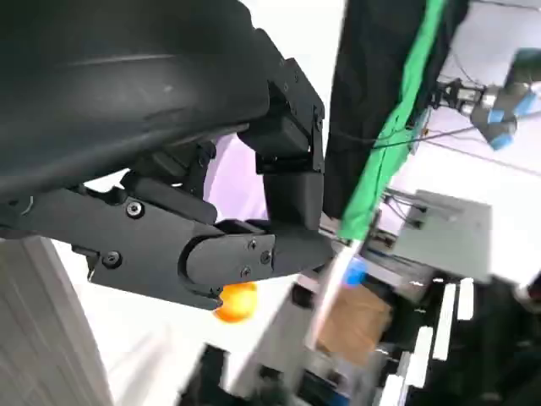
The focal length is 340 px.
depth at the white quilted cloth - Not found.
